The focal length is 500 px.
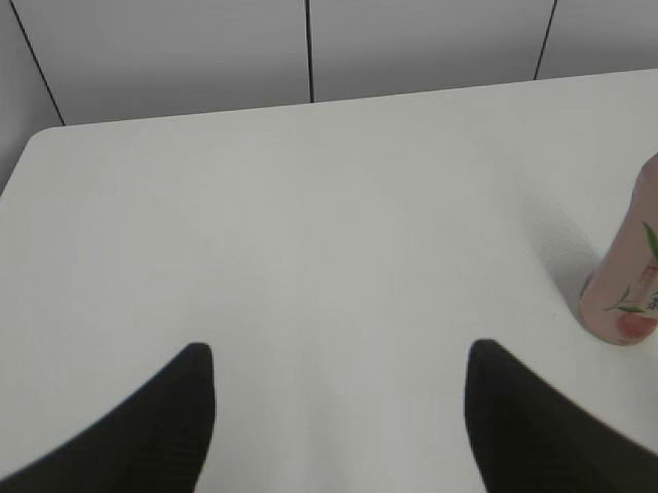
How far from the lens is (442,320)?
17.24 inches

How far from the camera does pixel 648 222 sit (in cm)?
34.4

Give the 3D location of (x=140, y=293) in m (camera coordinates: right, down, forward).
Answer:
(-0.174, 0.059, 0.469)

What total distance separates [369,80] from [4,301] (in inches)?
22.91

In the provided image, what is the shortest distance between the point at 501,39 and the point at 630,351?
0.540 meters

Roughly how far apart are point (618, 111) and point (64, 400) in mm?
730

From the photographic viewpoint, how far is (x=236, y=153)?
0.637m

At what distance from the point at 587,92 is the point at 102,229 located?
0.671m

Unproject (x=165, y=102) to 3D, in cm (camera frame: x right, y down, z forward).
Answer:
(-25.9, -20.2, 80.2)

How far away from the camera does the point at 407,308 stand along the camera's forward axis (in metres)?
0.449

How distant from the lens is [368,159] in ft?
2.041

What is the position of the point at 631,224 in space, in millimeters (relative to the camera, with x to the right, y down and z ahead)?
(213, -4, 359)

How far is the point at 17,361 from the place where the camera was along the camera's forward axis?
16.51 inches

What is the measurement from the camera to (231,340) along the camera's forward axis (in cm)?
42.8

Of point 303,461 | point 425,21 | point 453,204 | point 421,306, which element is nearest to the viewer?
point 303,461

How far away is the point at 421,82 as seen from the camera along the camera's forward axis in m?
0.811

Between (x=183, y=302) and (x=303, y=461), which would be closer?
(x=303, y=461)

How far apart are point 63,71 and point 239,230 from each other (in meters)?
0.451

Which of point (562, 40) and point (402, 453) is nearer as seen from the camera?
point (402, 453)

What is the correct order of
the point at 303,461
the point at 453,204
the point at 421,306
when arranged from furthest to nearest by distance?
the point at 453,204, the point at 421,306, the point at 303,461

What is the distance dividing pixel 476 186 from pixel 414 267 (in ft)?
0.500

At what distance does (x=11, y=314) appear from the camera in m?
0.456

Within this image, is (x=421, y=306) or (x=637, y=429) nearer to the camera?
(x=637, y=429)
